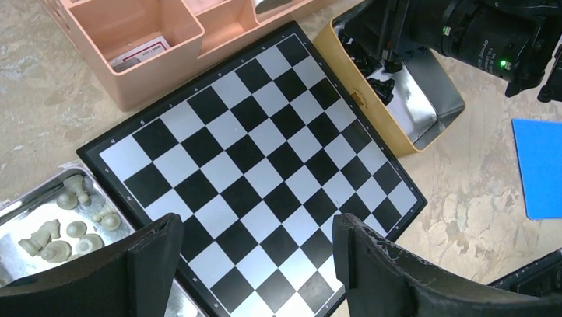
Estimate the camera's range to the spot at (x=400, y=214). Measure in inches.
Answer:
15.9 in from the camera.
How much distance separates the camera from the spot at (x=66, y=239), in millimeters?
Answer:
I'd estimate 283 mm.
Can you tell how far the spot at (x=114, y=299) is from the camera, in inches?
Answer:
3.3 in, roughly.
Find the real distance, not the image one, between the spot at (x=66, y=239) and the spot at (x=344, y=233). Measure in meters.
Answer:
Around 0.261 m, point to point.
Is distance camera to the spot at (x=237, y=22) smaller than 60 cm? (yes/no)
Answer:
yes
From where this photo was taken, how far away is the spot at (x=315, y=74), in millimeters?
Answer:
About 400 mm from the camera.
